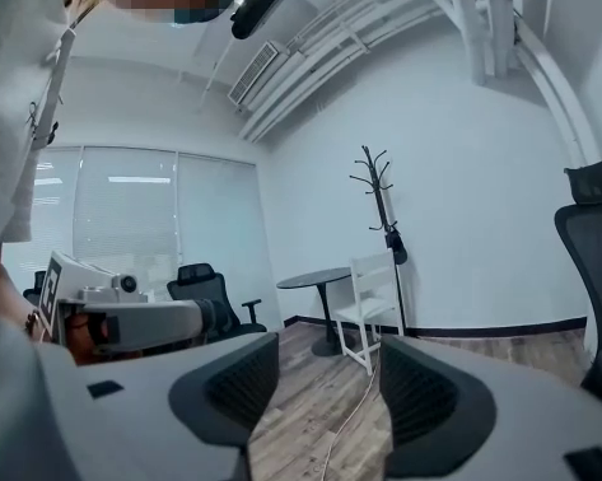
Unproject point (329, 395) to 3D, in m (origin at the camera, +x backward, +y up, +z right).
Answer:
(-1.066, -1.027, 0.155)

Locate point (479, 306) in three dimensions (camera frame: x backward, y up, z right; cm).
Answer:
(-108.3, -52.9, 137.3)

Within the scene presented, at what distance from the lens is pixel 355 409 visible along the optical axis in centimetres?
87.7

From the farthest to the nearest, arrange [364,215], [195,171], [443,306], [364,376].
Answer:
1. [195,171]
2. [364,215]
3. [443,306]
4. [364,376]

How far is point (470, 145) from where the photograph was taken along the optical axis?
1.027 m

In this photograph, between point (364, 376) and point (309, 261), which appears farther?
point (309, 261)

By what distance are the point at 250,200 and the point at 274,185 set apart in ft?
1.463

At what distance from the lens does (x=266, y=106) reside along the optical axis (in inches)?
83.00

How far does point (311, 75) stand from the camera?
1.701 m

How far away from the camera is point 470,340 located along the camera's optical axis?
1097mm

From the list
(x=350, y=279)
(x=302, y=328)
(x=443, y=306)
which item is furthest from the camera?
(x=302, y=328)

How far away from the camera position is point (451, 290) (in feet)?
4.114

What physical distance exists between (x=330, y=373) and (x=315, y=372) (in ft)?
0.439

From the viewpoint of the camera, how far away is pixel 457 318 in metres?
1.214

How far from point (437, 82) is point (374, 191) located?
1.155 metres

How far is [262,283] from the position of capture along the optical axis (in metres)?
2.559

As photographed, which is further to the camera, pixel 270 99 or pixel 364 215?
pixel 270 99

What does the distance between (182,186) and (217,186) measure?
419mm

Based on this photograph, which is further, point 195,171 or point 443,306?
point 195,171

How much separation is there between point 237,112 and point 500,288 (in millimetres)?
3777

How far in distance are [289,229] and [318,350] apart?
1.536m

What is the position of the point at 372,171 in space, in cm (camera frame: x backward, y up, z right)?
(-149.9, 59.4, 59.3)

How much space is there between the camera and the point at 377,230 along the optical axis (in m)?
1.684
